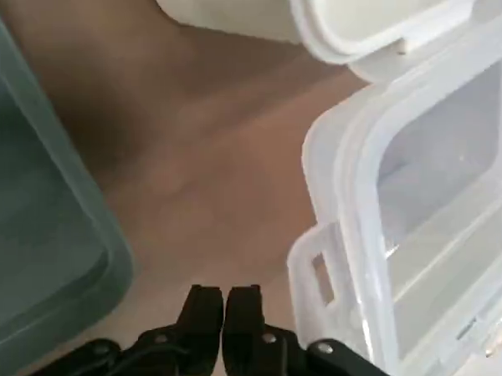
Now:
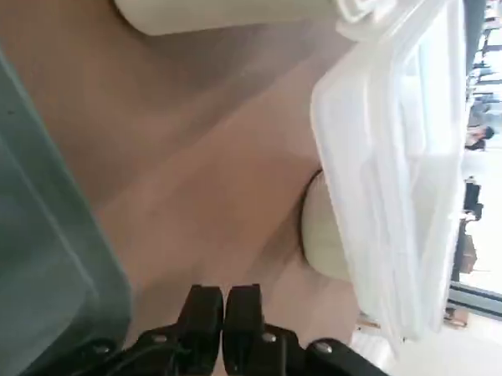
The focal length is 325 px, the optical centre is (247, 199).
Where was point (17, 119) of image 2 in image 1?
[42, 111]
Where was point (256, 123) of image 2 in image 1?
[315, 113]
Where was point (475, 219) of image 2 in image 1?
out of view
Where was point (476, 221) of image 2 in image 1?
out of view
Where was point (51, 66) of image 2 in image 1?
[83, 59]
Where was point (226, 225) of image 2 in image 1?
[258, 212]
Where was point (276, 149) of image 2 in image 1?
hidden
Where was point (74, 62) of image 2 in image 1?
[106, 54]
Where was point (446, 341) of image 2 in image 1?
out of view
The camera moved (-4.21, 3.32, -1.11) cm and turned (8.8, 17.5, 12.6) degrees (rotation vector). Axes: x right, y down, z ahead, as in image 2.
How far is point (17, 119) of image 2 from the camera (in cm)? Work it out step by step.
Match in image 1: (42, 111)
Lens distortion: small
Without the rotation = (42, 111) rotated by (-8.8, -17.5, -12.6) degrees = (-143, 216)
Parallax in x = -143 - 17 = -160 px
Pixels from centre = -143 - 247 = -390 px
Depth = (focal length × move right - pixels from centre × move ahead) / parallax = (325 × (-4.21) - (-390) × (-1.11)) / (-160) = (-1368.25 - 432.9) / (-160) = -1801.15 / (-160) = 11.3 cm
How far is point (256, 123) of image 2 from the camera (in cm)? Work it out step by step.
Match in image 1: (315, 113)
Lens distortion: small
Without the rotation = (315, 113) rotated by (-8.8, -17.5, -12.6) degrees = (201, 164)
Parallax in x = 201 - 256 = -55 px
Pixels from centre = 201 - 247 = -46 px
Depth = (focal length × move right - pixels from centre × move ahead) / parallax = (325 × (-4.21) - (-46) × (-1.11)) / (-55) = (-1368.25 - 51.06) / (-55) = -1419.31 / (-55) = 25.8 cm
